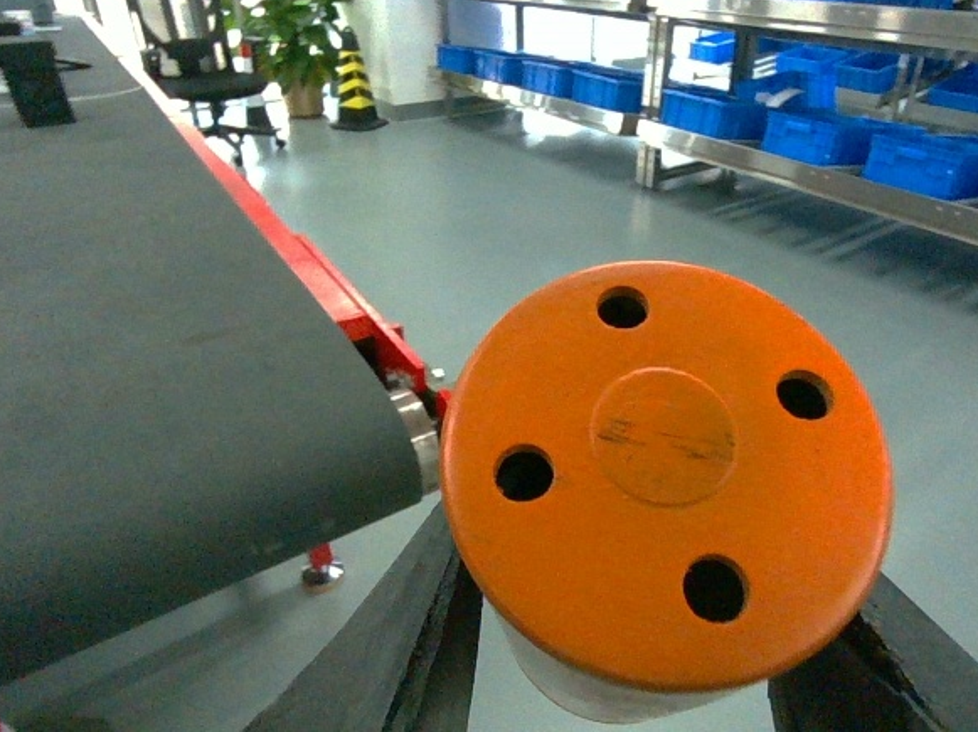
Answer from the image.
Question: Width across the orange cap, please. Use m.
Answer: 0.043 m

